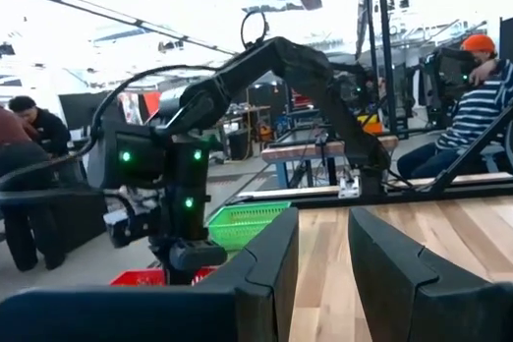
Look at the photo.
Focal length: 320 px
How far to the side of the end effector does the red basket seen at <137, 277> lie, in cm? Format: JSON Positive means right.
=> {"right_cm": -23.8}
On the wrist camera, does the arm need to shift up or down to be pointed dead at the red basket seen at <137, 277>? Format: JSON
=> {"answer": "down"}
